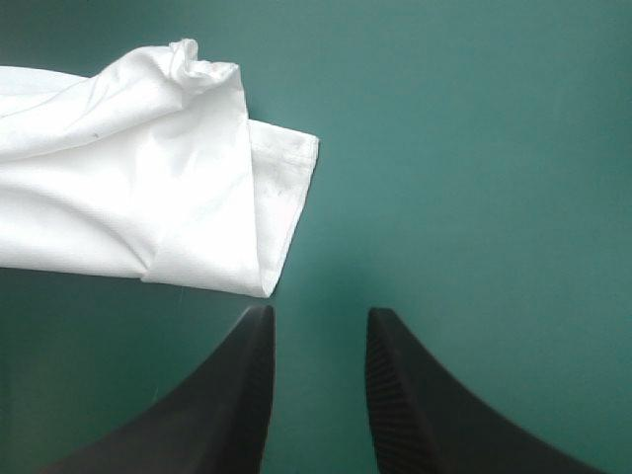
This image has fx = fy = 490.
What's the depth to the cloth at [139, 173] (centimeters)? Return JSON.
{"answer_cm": 30.5}
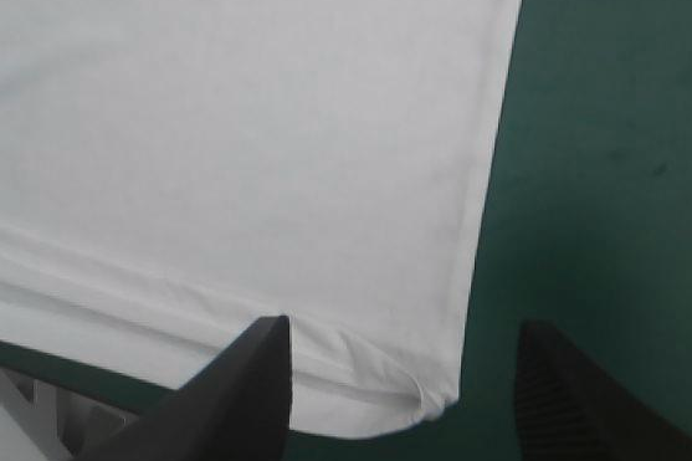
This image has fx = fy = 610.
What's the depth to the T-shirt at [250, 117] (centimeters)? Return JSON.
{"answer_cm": 31.3}
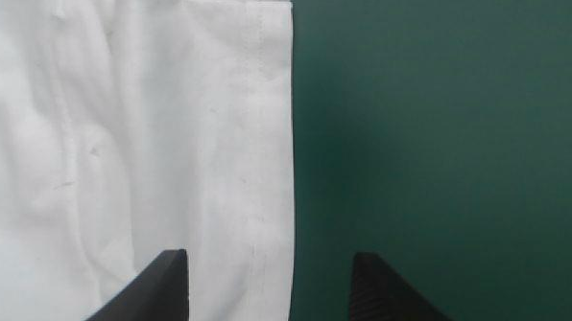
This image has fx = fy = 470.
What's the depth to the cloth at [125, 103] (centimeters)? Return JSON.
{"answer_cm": 23.2}
